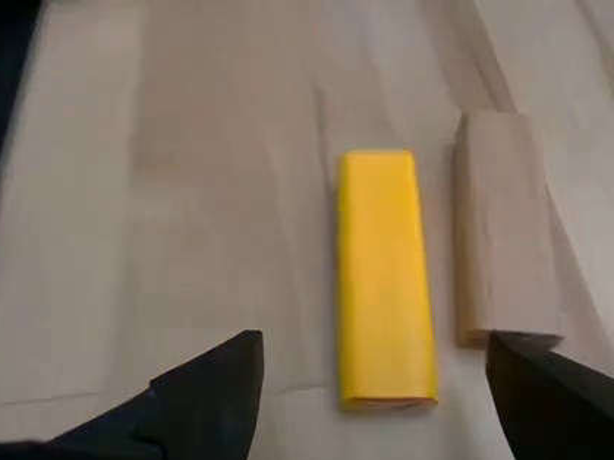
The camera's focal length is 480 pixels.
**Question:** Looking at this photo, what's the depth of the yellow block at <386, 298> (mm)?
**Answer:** around 124 millimeters

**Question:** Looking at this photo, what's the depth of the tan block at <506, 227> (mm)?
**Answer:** around 133 millimeters

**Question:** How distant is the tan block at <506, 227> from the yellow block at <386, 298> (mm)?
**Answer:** around 41 millimeters

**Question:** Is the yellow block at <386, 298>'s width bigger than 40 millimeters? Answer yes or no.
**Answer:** no

